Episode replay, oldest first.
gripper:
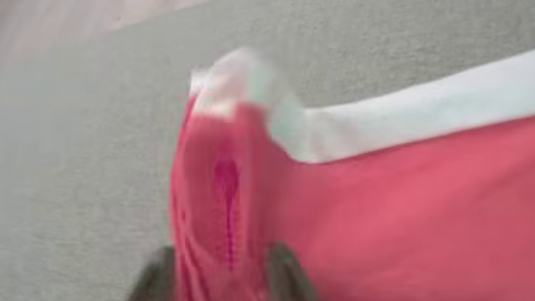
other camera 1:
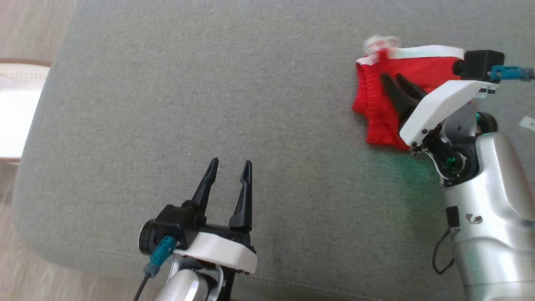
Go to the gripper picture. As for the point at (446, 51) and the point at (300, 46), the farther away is the point at (300, 46).
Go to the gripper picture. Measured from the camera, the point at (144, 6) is 1.176 meters away.
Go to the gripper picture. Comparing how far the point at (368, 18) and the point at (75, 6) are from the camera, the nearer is the point at (368, 18).
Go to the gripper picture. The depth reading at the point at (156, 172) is 0.219 meters.
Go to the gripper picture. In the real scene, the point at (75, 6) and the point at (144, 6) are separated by 0.374 meters, point to point.
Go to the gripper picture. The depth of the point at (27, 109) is 0.343 meters.
